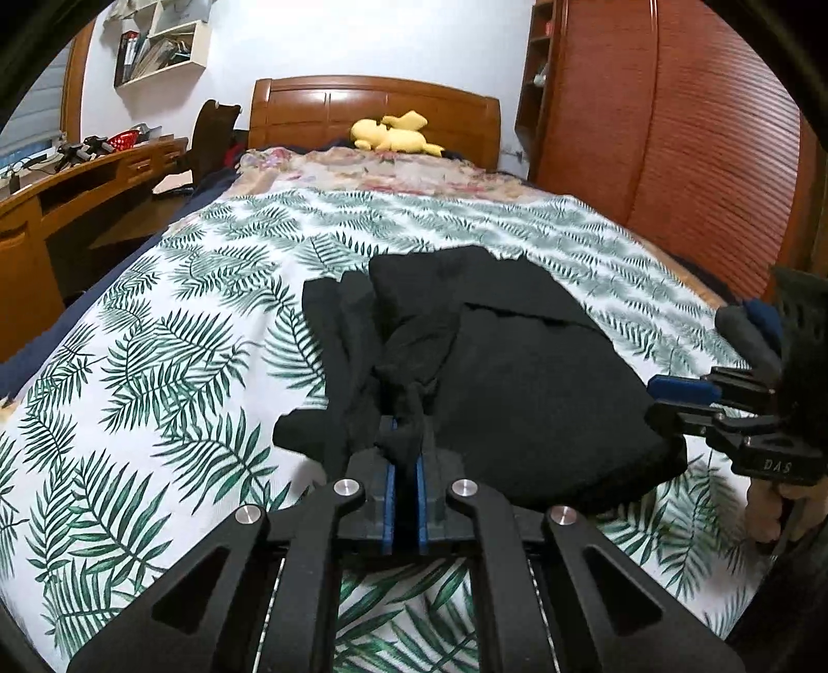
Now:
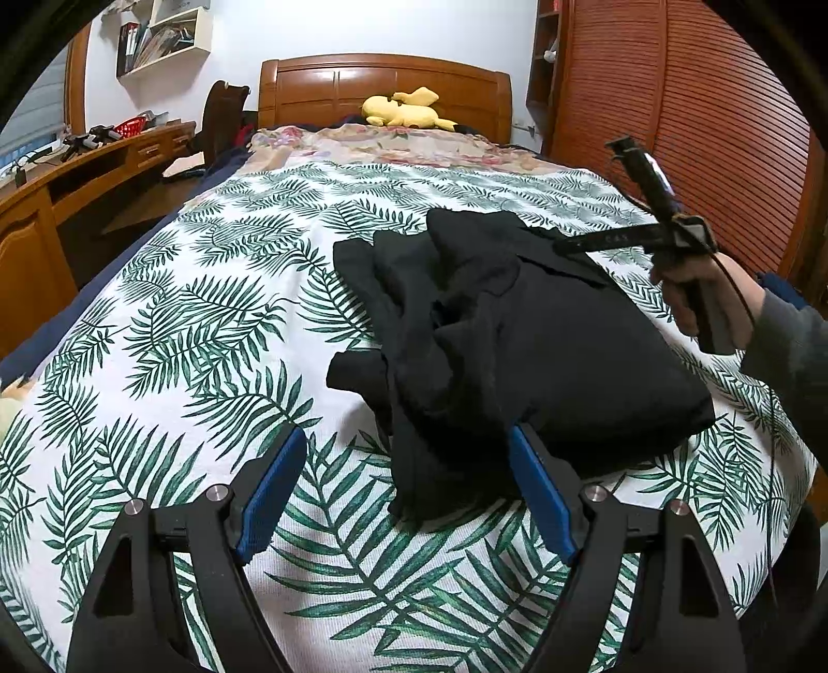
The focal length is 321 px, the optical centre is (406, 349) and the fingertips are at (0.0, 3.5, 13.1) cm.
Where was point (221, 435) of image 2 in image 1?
[185, 478]
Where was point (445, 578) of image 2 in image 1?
[383, 627]
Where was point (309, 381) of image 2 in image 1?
[266, 430]
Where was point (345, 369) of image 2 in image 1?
[289, 431]
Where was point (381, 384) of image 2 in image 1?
[321, 445]
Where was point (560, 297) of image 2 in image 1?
[509, 341]
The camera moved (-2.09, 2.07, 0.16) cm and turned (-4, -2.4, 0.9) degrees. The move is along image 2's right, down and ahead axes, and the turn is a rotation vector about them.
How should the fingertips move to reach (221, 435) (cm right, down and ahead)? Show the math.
Match in image 1: (185, 478)
Lens distortion: too large to triangulate
Depth ≈ 16.3 cm
Right of the camera ≈ -11.0 cm
Down from the camera ≈ 5.1 cm
From the fingertips = (right, down, depth) - fingertips = (-11.0, 5.1, 16.3) - (0.0, 3.5, 13.1) = (-11.0, 1.6, 3.2) cm
Is that point where the fingertips would close? no
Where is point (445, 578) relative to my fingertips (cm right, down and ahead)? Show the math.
Match in image 1: (383, 627)
Lens distortion: too large to triangulate
Depth ≈ 11.3 cm
Right of the camera ≈ 1.7 cm
Down from the camera ≈ 9.9 cm
From the fingertips = (right, down, depth) - fingertips = (1.7, 9.9, 11.3) - (0.0, 3.5, 13.1) = (1.7, 6.4, -1.8) cm
Is that point where the fingertips would close? no
